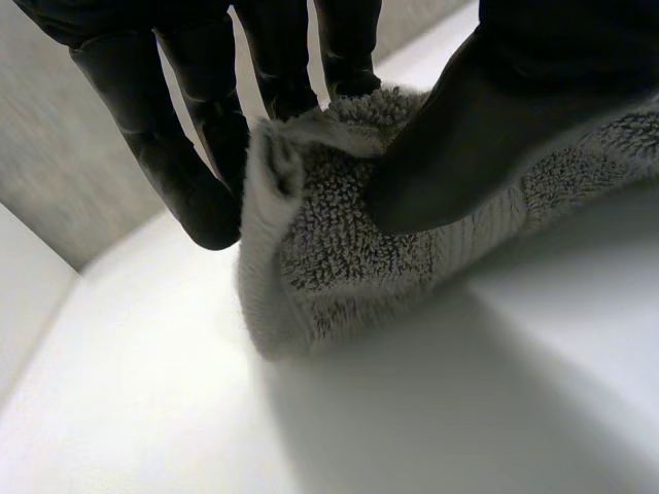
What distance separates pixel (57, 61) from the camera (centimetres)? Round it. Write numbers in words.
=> fifty-four centimetres
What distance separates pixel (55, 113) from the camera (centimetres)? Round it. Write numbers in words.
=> fifty-six centimetres
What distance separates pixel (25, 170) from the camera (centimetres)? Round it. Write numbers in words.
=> fifty-seven centimetres
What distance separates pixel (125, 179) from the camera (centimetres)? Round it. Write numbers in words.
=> sixty-one centimetres
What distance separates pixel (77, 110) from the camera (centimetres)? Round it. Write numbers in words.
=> fifty-six centimetres
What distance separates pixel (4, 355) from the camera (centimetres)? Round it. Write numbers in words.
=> forty-one centimetres
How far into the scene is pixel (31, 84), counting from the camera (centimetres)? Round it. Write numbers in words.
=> fifty-four centimetres
